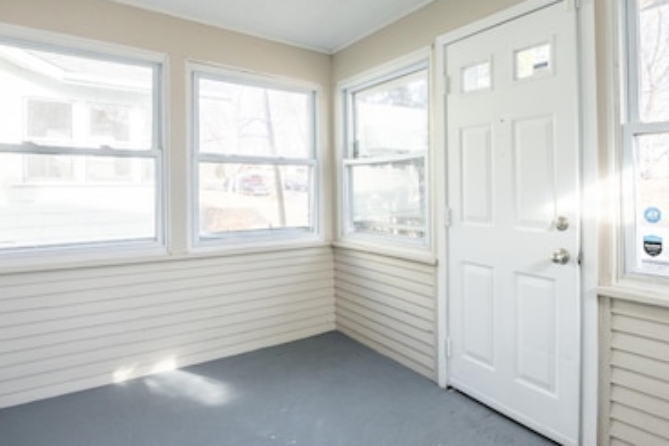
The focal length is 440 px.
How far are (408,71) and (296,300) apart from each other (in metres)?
2.07

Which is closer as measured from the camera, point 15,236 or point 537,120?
point 537,120

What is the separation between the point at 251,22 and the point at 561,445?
3.36 m

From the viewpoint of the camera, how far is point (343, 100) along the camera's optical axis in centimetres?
382

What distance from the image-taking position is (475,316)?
261cm

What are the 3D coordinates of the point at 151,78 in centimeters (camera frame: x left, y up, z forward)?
(124, 104, 330)

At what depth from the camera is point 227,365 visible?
11.4 feet

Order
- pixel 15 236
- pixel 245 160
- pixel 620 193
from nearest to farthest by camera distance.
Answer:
pixel 620 193 → pixel 15 236 → pixel 245 160

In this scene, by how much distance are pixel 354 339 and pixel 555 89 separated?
2.57 meters

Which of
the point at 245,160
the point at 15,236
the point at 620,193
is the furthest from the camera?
the point at 245,160

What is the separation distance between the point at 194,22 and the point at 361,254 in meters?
2.16

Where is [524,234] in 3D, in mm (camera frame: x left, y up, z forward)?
(-1037, -60, 2253)

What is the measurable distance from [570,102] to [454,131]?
2.63 ft

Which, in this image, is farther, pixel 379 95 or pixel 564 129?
pixel 379 95

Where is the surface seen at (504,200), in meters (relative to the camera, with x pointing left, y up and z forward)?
(-0.97, 0.13, 2.35)

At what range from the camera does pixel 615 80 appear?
69.0 inches

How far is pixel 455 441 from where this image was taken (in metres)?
2.29

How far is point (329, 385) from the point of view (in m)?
3.01

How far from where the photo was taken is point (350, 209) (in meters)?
3.91

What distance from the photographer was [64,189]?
316 cm

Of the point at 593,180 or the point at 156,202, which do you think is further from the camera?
the point at 156,202

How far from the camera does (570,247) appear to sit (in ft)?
6.60

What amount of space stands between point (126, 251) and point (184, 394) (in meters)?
1.01
